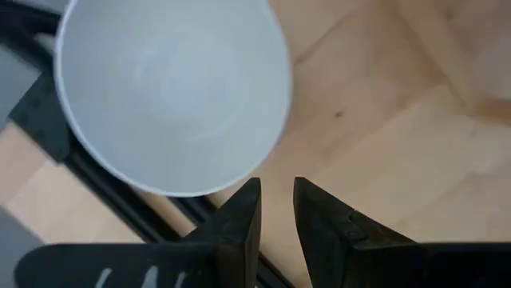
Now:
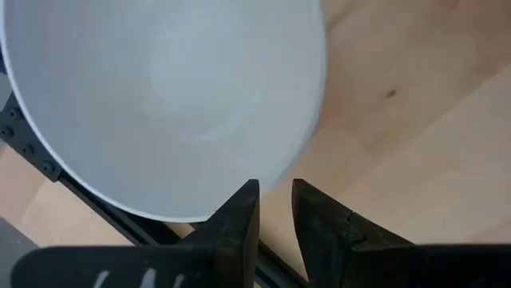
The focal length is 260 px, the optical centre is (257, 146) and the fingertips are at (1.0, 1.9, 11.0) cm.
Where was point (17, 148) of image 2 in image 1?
[30, 133]
